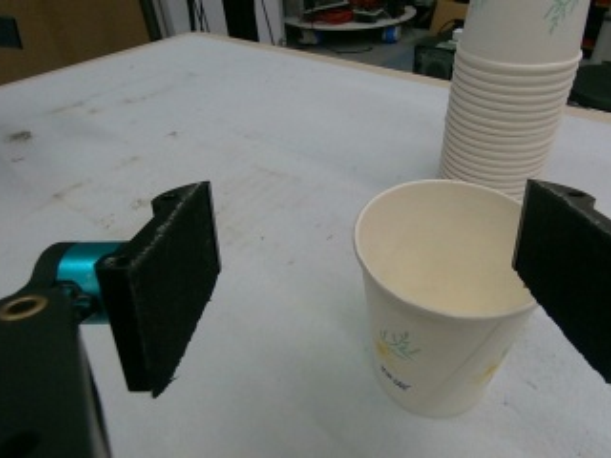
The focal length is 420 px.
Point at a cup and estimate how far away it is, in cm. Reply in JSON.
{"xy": [442, 294], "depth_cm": 20.1}
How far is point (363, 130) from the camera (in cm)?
38.8
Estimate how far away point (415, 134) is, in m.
0.379
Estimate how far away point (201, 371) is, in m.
0.199
